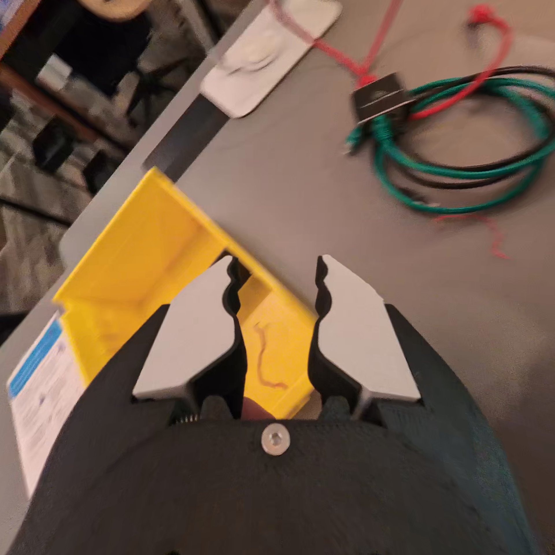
lens-to-grey worktop located at (300, 195) distance ... 0.310 metres
deeper object, the yellow bin located at (168, 270) vs the point at (335, 182) ... the yellow bin located at (168, 270)
front-most of the white printed sheet located at (39, 399), the thin reddish scrap located at (260, 368) ... the thin reddish scrap
the point at (31, 5) distance from viewpoint ... 0.886 metres
farther from camera (the small black switch located at (379, 97) vs the point at (72, 173)) ... the point at (72, 173)
the point at (423, 62) range from camera ... 0.285 metres
the point at (510, 95) z distance from camera ... 0.229 metres
measured distance the grey worktop located at (300, 195) to the small black switch located at (379, 97) ... 0.131 metres
